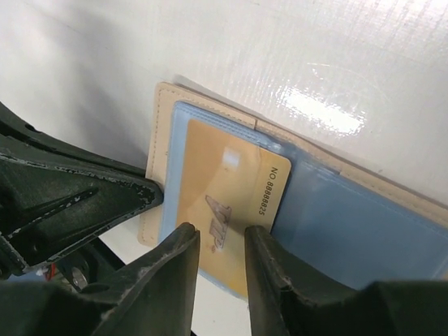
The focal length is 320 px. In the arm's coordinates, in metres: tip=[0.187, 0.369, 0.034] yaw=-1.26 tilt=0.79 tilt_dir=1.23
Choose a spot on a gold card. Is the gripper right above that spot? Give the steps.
Gold card: at (229, 183)
Spot straight below the gripper: (240, 221)
Gap right in the picture ~ -0.007 m
Gap up in the picture ~ 0.018 m
Picture right, in the arm's axes = (cos(yaw), sin(yaw)) = (cos(-1.26), sin(-1.26)) = (0.306, -0.952)
Picture up, in the arm's axes = (-sin(yaw), cos(yaw)) = (0.952, 0.306)
Move = gap right * picture right + gap up * picture up = -0.007 * (0.306, -0.952) + 0.018 * (0.952, 0.306) = (0.015, 0.012) m
New position = tip + move = (0.187, 0.369) + (0.015, 0.012) = (0.202, 0.381) m
Distance to move = sqrt(0.015**2 + 0.012**2) = 0.019 m
Lined up (within 0.02 m)? 0.019 < 0.02, so yes
